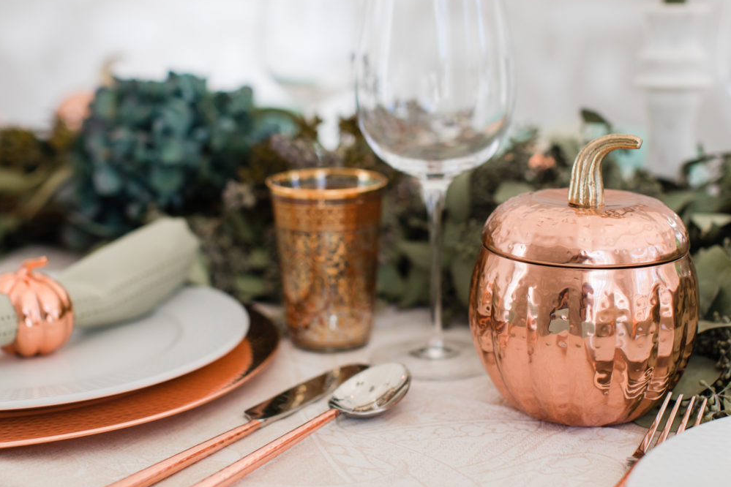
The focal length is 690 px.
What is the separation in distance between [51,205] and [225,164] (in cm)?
26

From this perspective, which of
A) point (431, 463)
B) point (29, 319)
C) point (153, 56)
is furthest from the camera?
point (153, 56)

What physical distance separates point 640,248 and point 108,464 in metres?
0.33

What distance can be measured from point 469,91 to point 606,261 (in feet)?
0.63

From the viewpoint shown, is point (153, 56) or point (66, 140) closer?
point (66, 140)

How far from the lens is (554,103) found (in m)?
1.53

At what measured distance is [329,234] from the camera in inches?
21.6

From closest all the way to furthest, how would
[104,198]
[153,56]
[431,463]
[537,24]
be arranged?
[431,463], [104,198], [537,24], [153,56]

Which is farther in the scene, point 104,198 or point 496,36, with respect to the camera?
point 104,198

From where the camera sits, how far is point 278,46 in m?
0.92

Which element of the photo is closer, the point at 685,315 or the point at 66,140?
the point at 685,315

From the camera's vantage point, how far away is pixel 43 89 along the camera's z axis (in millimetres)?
2288

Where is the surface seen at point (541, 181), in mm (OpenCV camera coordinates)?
(164, -58, 635)

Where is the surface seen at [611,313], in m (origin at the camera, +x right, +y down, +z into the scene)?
(0.14, 0.04, 0.38)

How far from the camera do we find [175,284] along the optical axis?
0.61 metres

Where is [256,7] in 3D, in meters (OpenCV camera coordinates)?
(-0.32, -0.70, 2.03)

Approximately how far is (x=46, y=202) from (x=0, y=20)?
1773mm

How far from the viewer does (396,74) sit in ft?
1.69

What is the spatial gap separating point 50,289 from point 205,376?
14cm

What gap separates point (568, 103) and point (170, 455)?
4.33 ft

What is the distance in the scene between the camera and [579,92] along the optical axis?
4.91 feet

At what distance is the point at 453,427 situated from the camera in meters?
0.44

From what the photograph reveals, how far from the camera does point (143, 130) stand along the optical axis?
733 millimetres
